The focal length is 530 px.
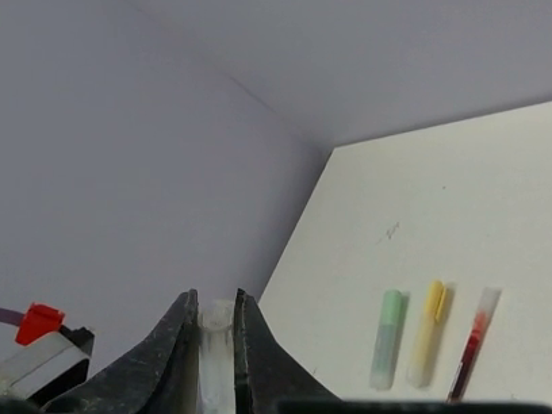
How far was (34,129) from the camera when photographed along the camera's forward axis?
77.9cm

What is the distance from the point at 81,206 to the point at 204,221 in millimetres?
208

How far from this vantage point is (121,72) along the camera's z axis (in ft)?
2.789

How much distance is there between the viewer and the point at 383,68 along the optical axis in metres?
0.728

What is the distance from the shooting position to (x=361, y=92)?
79.8 centimetres

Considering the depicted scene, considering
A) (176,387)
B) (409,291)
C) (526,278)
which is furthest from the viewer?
(409,291)

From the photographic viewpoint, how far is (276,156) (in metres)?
0.987

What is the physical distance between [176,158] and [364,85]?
1.066ft

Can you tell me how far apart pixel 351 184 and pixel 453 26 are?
1.053ft

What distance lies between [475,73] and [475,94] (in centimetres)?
3.6

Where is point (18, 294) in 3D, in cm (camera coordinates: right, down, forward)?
(-38.2, 12.9, 75.4)

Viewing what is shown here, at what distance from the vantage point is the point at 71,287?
2.599ft

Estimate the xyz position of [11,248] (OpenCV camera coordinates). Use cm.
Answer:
(-38.9, 6.0, 75.2)

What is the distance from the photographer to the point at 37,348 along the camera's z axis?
0.229 m

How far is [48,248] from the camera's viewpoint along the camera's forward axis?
0.779 m

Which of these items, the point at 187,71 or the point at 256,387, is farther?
the point at 187,71

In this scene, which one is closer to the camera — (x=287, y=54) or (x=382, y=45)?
(x=382, y=45)

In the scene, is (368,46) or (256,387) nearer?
(256,387)

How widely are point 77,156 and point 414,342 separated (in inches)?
21.96

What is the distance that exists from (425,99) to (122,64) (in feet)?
1.535

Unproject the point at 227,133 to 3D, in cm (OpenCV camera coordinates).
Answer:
(-8.6, -12.8, 94.1)

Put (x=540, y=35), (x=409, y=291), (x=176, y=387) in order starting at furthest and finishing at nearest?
1. (x=409, y=291)
2. (x=540, y=35)
3. (x=176, y=387)

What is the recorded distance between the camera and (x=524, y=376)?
476mm
